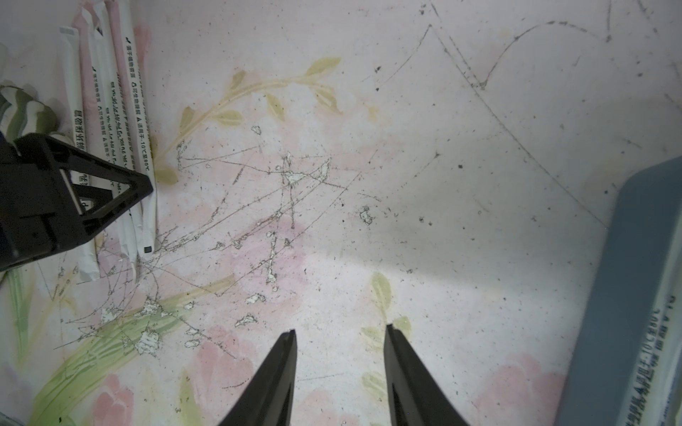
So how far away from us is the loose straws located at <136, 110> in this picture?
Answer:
approx. 229 mm
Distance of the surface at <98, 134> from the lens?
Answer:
approx. 238 mm
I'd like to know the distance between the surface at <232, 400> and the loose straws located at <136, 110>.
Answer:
approx. 260 mm
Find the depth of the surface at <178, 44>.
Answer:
approx. 221 mm
